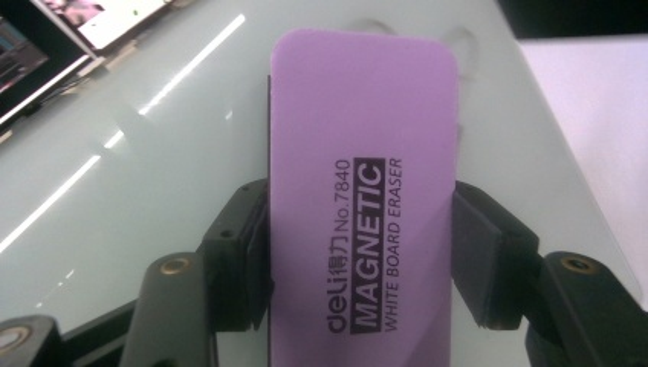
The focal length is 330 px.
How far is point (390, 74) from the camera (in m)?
0.079
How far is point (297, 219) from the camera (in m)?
0.077
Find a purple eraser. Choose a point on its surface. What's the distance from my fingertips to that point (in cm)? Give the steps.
Where the fingertips would meet: at (354, 202), depth ≈ 11.2 cm
Purple eraser: at (362, 89), depth ≈ 7.8 cm
Ahead = object depth − fingertip depth = 7.8 − 11.2 = -3.4 cm
Right of the fingertips ≈ -0.1 cm
Down from the fingertips ≈ -2.9 cm
Straight-line distance = √(ahead² + right² + down²) = √((-3.4)² + (-0.1)² + (-2.9)²) = 4.5 cm
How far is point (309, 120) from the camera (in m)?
0.077
